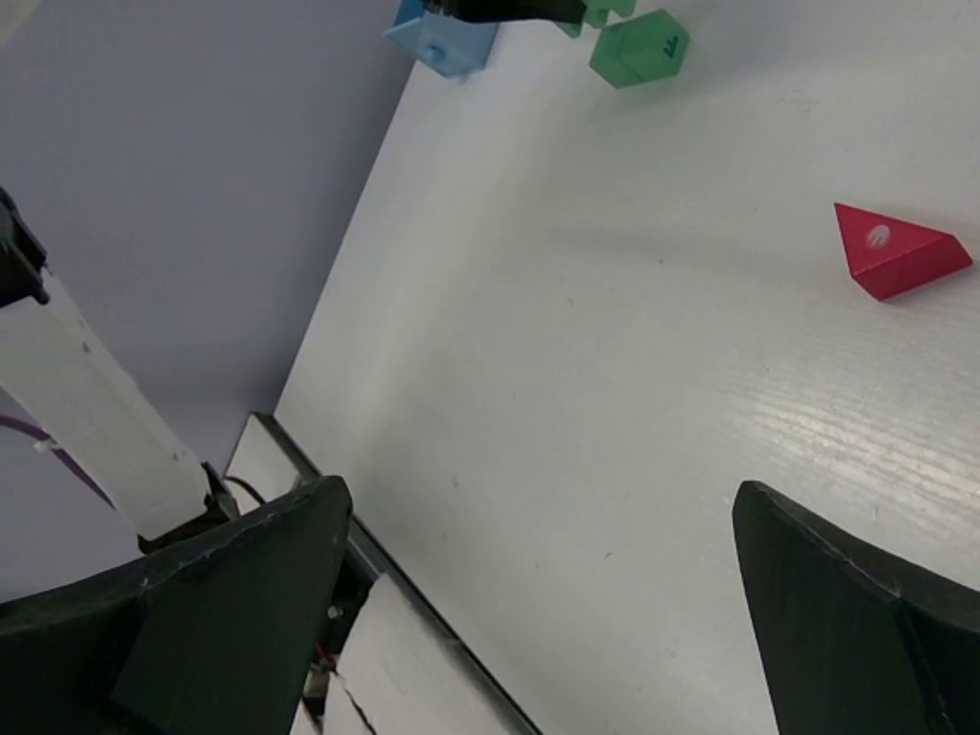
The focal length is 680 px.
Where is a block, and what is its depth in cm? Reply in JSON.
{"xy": [895, 256], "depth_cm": 28.0}
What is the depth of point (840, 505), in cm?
29.9
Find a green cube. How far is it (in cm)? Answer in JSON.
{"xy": [642, 50], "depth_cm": 43.4}
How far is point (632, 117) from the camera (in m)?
0.470
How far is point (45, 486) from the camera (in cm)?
72.7
